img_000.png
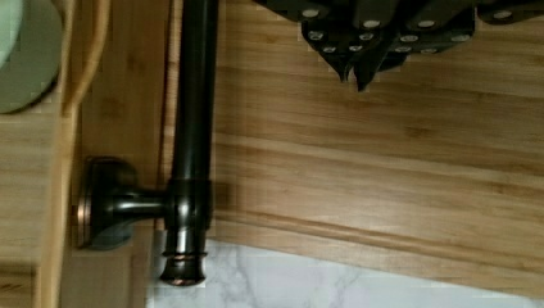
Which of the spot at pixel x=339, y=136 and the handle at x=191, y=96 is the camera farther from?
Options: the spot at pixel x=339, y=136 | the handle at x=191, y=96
the spot at pixel x=339, y=136
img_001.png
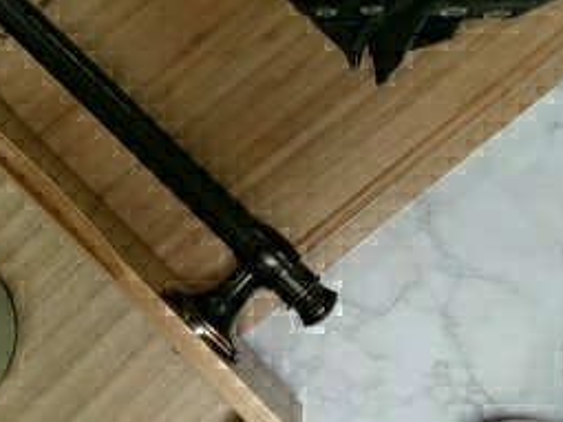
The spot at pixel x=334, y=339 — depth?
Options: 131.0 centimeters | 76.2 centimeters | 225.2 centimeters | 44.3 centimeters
44.3 centimeters
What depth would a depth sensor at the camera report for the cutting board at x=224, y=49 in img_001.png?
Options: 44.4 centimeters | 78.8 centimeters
44.4 centimeters
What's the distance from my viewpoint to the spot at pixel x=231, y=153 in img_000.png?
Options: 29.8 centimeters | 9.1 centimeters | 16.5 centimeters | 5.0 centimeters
29.8 centimeters
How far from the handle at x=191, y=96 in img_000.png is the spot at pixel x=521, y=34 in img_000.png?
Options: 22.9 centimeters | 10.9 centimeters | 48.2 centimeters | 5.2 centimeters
22.9 centimeters
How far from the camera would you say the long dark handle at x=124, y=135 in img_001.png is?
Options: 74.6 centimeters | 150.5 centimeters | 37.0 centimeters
37.0 centimeters
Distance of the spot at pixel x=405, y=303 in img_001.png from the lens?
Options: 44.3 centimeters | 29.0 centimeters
44.3 centimeters
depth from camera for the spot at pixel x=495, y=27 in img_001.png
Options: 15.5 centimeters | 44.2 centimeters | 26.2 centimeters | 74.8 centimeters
44.2 centimeters
